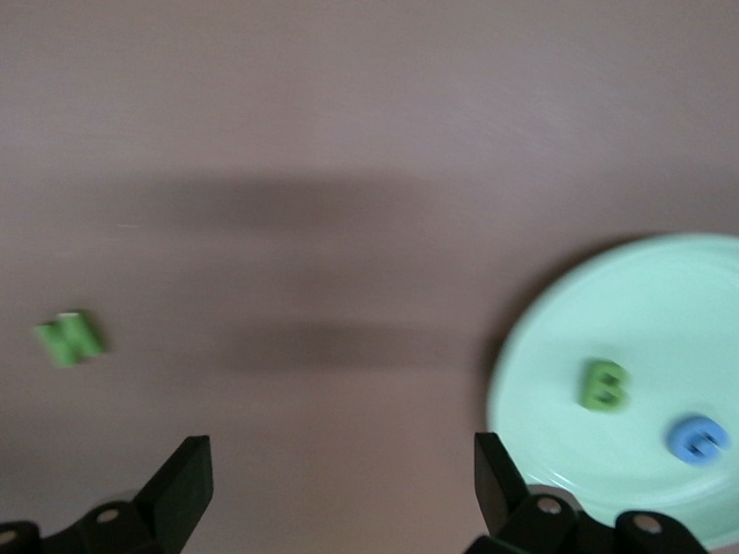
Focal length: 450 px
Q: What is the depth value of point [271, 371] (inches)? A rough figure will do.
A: Maybe 11 in.
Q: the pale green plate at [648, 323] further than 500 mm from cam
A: no
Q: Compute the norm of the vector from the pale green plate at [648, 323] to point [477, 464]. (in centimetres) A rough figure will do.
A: Around 18 cm, point to point.
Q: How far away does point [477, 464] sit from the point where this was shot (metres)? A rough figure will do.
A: The camera is 0.14 m from point [477, 464].
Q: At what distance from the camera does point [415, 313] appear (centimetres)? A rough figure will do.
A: Approximately 27 cm.
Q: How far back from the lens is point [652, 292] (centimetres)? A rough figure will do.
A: Close to 26 cm.
